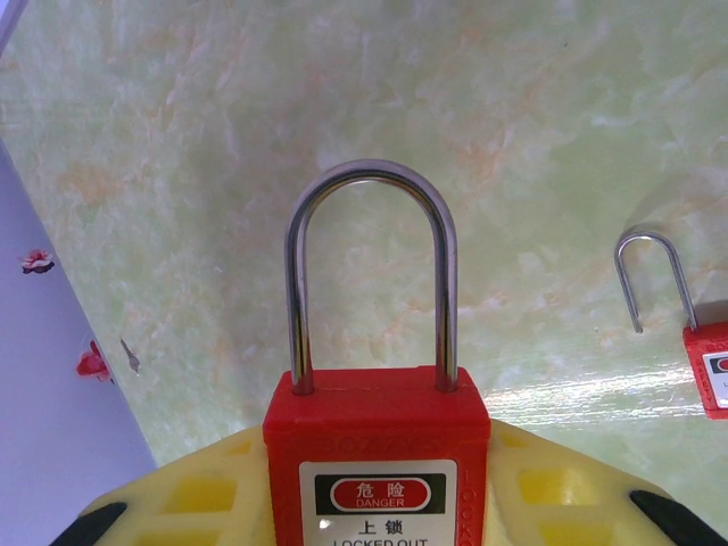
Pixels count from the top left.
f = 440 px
Tell me the distance from the viewpoint to the spot at pixel (46,344). No need to be exact.
The camera is 65 centimetres from the spot at pixel (46,344).
Assess if the spot at pixel (213,48) is at a larger distance from the camera than the spot at pixel (184,411).
no
which is deeper the red padlock @ (375,438) or the spot at pixel (685,120)
The spot at pixel (685,120), it's more distant.
Determine whether the spot at pixel (625,345) is positioned at a distance of less than 10 centimetres from the camera.
no
Given 20 centimetres, is the spot at pixel (195,122) nearer the camera than that?
no
